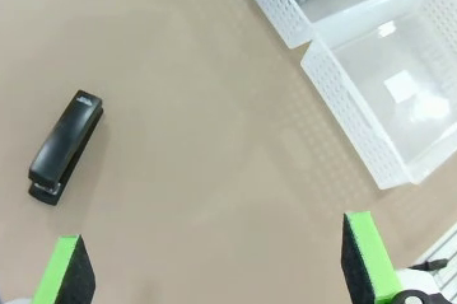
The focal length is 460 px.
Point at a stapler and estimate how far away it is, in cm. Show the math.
Position in the image: (65, 146)
Endpoints: (36, 198), (89, 94)
Size in the image = √((89 - 36)² + (198 - 94)²) = 117 px
True size ≈ 12.0 cm
Distance from the camera = focal length × true size / size in the image = 460 × 12.0 / 117 = 47.2 cm
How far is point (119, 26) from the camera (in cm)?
56.0
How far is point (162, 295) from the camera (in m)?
0.442
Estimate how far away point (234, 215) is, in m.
0.487
